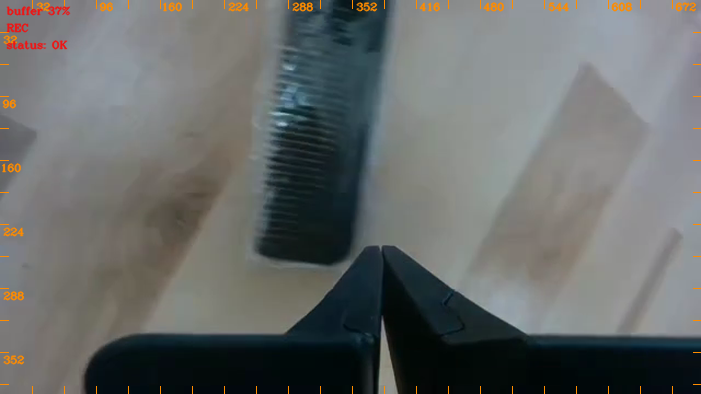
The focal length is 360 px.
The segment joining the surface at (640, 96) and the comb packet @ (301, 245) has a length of 15.0 cm.
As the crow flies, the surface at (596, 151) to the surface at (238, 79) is 13.7 cm.
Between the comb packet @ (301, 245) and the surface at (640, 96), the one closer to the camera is the comb packet @ (301, 245).
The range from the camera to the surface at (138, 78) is 9.0 cm.
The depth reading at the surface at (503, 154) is 12.8 cm.
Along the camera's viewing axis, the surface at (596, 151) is 14.1 cm out.
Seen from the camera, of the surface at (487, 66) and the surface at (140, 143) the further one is the surface at (487, 66).
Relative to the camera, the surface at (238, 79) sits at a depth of 9.7 cm.
